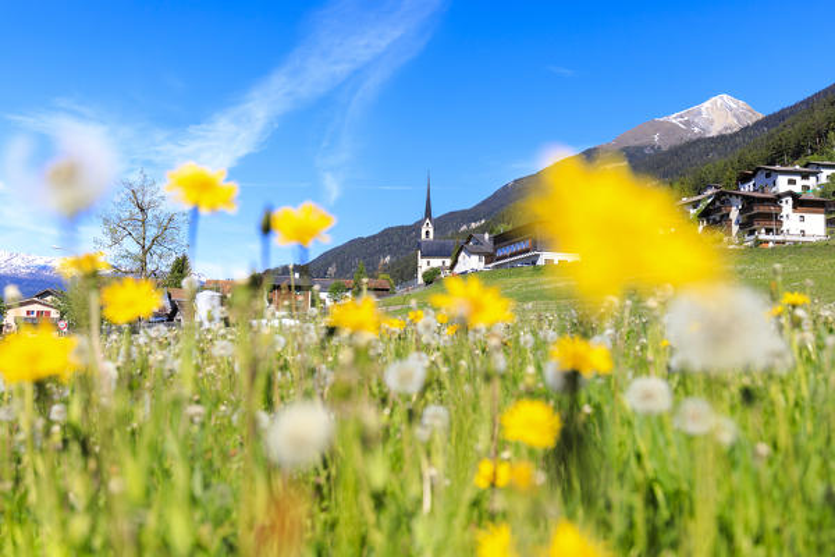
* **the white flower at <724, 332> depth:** 9in
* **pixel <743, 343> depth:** 9in
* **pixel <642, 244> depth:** 9in
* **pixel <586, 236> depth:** 9in
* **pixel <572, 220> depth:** 9in
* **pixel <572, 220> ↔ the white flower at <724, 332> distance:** 3in
